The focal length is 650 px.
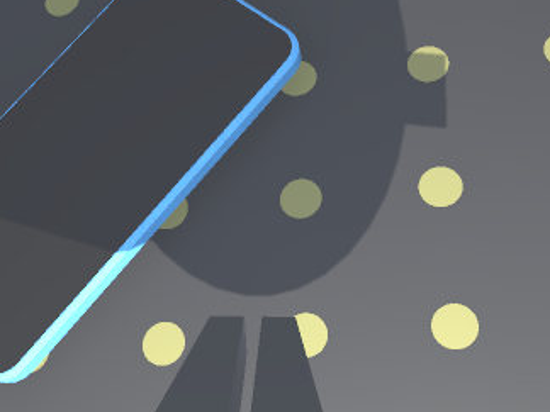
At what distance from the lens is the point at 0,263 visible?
0.686ft

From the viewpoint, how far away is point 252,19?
0.224m

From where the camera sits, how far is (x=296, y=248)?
0.659ft

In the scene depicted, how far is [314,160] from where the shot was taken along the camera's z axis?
0.690 ft

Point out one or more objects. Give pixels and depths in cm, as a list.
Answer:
- phone (87, 167): 21.6 cm

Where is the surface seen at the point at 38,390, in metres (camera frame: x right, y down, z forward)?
(-0.072, 0.057, 0.200)

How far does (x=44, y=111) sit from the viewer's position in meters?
0.227

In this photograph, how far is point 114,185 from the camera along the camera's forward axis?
211 millimetres

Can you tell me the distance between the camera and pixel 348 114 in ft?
0.702

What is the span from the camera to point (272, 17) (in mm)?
233
